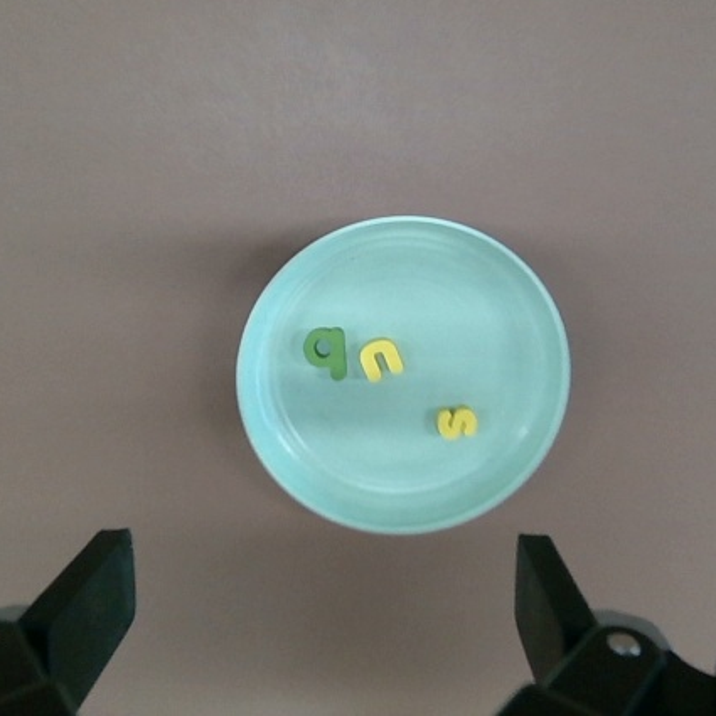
How far off is the blue plate from whoever took this picture, in inches?

16.4

Is the blue plate small enough across to fit a 10 inches opening? Return a boolean.

true

